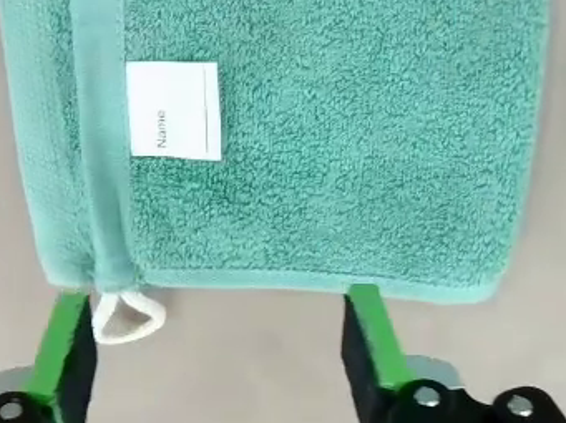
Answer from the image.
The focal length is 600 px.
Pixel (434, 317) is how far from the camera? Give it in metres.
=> 0.239 metres
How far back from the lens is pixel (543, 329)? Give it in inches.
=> 9.7 inches
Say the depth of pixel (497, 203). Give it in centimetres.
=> 21.8 centimetres
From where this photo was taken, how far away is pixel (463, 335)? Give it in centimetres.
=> 24.5 centimetres
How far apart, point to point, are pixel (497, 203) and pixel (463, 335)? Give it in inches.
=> 2.4 inches
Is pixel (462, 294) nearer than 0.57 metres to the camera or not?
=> Yes
